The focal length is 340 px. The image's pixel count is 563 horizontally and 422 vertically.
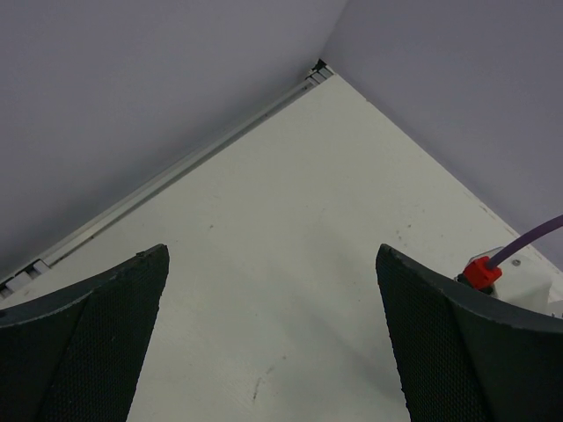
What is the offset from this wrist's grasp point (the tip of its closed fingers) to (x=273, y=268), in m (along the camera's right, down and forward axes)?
(-0.011, 0.050, 0.318)

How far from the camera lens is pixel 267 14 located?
0.454m

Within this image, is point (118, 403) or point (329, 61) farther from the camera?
point (329, 61)

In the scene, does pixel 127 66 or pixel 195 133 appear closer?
pixel 127 66

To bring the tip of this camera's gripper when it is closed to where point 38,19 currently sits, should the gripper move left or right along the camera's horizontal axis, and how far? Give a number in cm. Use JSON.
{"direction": "left", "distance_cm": 16.0}

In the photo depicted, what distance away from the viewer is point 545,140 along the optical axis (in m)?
0.604

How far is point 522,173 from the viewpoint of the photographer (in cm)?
65.8

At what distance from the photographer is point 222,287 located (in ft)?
1.407

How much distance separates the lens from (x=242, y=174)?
1.716 feet

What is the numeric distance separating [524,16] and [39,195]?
70.8cm

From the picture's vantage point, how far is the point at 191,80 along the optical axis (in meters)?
0.423

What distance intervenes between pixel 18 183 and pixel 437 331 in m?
0.377

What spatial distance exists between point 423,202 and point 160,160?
1.526 feet

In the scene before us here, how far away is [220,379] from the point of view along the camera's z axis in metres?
0.378

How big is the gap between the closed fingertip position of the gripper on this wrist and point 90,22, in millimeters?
250

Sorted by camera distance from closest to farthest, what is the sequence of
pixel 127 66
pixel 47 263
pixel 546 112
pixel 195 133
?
pixel 127 66 < pixel 47 263 < pixel 195 133 < pixel 546 112

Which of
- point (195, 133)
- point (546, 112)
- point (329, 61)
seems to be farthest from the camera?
point (329, 61)

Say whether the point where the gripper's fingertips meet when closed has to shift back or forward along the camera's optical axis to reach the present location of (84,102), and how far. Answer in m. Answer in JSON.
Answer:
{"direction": "forward", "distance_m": 0.163}

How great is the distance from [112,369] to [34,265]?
35.3 cm

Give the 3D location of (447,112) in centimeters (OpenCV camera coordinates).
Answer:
(31.6, -19.9, 67.1)

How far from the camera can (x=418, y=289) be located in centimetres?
9.9

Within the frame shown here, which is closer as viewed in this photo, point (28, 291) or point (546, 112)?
point (28, 291)

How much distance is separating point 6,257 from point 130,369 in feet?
1.192

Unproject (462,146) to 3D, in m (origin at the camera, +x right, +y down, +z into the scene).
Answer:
(0.356, -0.137, 0.693)

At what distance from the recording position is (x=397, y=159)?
0.673m

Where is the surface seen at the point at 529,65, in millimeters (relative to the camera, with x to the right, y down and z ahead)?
(397, -244, 556)

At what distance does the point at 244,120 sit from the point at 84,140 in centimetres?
30.0
